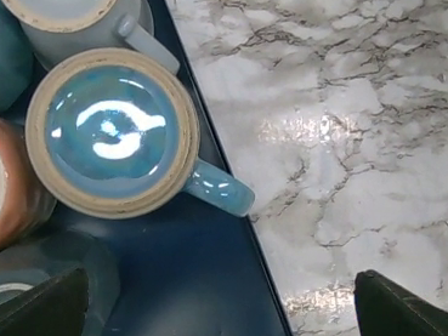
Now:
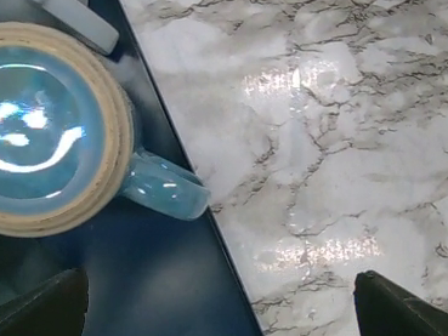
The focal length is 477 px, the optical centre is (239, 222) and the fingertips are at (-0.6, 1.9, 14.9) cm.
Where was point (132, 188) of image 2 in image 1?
[194, 185]
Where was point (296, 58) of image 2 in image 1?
[326, 91]
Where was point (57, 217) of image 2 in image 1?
[137, 201]
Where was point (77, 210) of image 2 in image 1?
[153, 196]
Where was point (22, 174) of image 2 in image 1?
[112, 164]
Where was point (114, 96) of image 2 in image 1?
[187, 106]
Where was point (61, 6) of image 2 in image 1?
[139, 40]
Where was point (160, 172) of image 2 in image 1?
[217, 174]
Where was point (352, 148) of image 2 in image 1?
[374, 170]
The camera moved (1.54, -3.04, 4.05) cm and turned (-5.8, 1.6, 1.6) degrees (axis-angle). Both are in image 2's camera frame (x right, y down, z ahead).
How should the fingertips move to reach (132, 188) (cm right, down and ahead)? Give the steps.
In image 1: (194, 185)
Lens distortion: small
With the camera's turn undone = (194, 185) rotated by (5.8, -1.6, -1.6) degrees = (178, 137)
Parallax in y = 137 − 188 = -51 px
Pixels from centre = 137 − 222 = -85 px
Depth = (focal length × move down − pixels from centre × move ahead) ÷ parallax = (477 × (-3.04) − (-85) × 4.05) ÷ (-51) = (-1450.08 − (-344.25)) ÷ (-51) = -1105.83 ÷ (-51) = 21.7 cm
Right of the camera = (x − centre x) × depth ÷ focal length = (132 − 239) × 21.7 ÷ 477 = -4.9 cm
Down from the camera = (y − centre y) × depth ÷ focal length = (188 − 222) × 21.7 ÷ 477 = -1.5 cm
Offset = (right, down, depth) − fingertips = (-4.9, -1.5, 21.7) − (-0.6, 1.9, 14.9) = (-4.3, -3.4, 6.8) cm
If I closed now, would that point be between the fingertips? no
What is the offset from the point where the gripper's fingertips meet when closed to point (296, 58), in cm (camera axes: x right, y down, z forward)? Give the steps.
In image 1: (326, 91)
Lens distortion: small
With the camera's turn undone = (326, 91) rotated by (5.8, -1.6, -1.6) degrees = (311, 36)
Parallax in y = 36 − 58 = -22 px
Pixels from centre = 36 − 222 = -186 px
Depth = (focal length × move down − pixels from centre × move ahead) ÷ parallax = (477 × (-3.04) − (-186) × 4.05) ÷ (-22) = (-1450.08 − (-753.3)) ÷ (-22) = -696.78 ÷ (-22) = 31.7 cm
Right of the camera = (x − centre x) × depth ÷ focal length = (296 − 239) × 31.7 ÷ 477 = 3.8 cm
Down from the camera = (y − centre y) × depth ÷ focal length = (58 − 222) × 31.7 ÷ 477 = -10.9 cm
Offset = (right, down, depth) − fingertips = (3.8, -10.9, 31.7) − (-0.6, 1.9, 14.9) = (4.4, -12.8, 16.8) cm
If I closed now, would that point be between the fingertips? no
